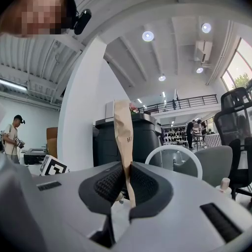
If you measured from the camera, would the spot at pixel column 167, row 139 or the spot at pixel column 150, row 180 be closer? spot at pixel column 150, row 180
If you measured from the camera, would the spot at pixel column 181, row 100 or the spot at pixel column 84, row 117 be closer? spot at pixel column 84, row 117
If you measured from the camera, would the spot at pixel column 178, row 88 or the spot at pixel column 136, row 92 be closer? spot at pixel column 178, row 88
I want to know how far the spot at pixel column 165, row 71 is from the camera. Measure in meters. Number only. 4.30
How far do you reckon the spot at pixel column 167, row 139 is from the spot at pixel column 84, row 117 (meters)? Number only. 6.32
